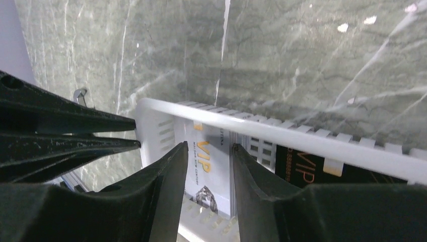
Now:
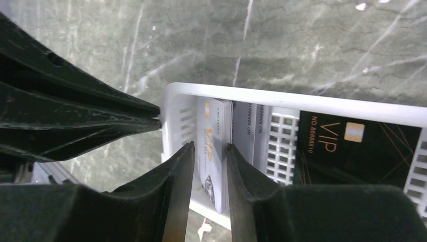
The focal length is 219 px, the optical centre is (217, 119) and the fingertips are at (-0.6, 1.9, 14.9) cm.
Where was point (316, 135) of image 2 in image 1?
[293, 163]
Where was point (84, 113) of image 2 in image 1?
[45, 143]
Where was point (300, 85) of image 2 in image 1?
[281, 112]
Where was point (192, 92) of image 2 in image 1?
[164, 110]
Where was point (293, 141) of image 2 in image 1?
[273, 164]
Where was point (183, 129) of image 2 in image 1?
[163, 143]
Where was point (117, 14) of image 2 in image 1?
[105, 31]
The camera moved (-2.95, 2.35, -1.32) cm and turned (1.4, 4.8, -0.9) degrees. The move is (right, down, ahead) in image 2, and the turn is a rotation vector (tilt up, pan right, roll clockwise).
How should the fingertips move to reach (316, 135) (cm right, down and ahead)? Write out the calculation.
Same point in image 1: (293, 163)
Lens distortion: small
Without the rotation = (293, 163) rotated by (-1.4, -4.8, 0.9) degrees = (273, 168)
Disparity in x = 273 - 316 = -43 px
Pixels from centre = 273 - 217 = 56 px
Depth = (focal length * move right - pixels from centre * move ahead) / disparity = (219 * (-2.95) - 56 * (-1.32)) / (-43) = (-646.05 - (-73.92)) / (-43) = -572.13 / (-43) = 13.3 cm
Right of the camera = (x - centre x) * depth / focal length = (316 - 217) * 13.3 / 219 = 6.0 cm
Down from the camera = (y - centre y) * depth / focal length = (135 - 119) * 13.3 / 219 = 1.0 cm
Offset = (right, down, depth) - fingertips = (6.0, 1.0, 13.3) - (-0.6, 1.9, 14.9) = (6.6, -0.9, -1.6) cm
Would closing now pinch that exact spot? no
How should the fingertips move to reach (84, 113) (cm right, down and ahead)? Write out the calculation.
Same point in image 1: (45, 143)
Lens distortion: small
Without the rotation = (45, 143) rotated by (-1.4, -4.8, 0.9) degrees = (12, 147)
Disparity in x = 12 - 84 = -72 px
Pixels from centre = 12 - 217 = -205 px
Depth = (focal length * move right - pixels from centre * move ahead) / disparity = (219 * (-2.95) - (-205) * (-1.32)) / (-72) = (-646.05 - 270.6) / (-72) = -916.65 / (-72) = 12.7 cm
Right of the camera = (x - centre x) * depth / focal length = (84 - 217) * 12.7 / 219 = -7.7 cm
Down from the camera = (y - centre y) * depth / focal length = (113 - 119) * 12.7 / 219 = -0.3 cm
Offset = (right, down, depth) - fingertips = (-7.7, -0.3, 12.7) - (-0.6, 1.9, 14.9) = (-7.1, -2.2, -2.2) cm
Would closing now pinch that exact spot? no
